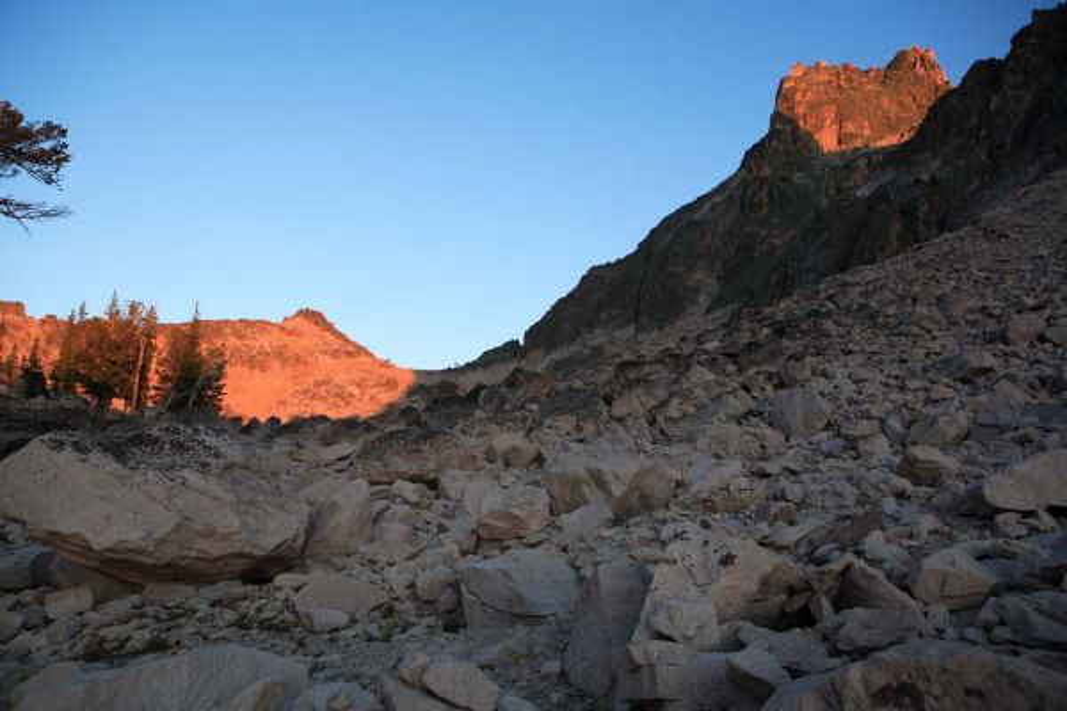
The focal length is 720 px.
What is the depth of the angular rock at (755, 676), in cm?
343.4
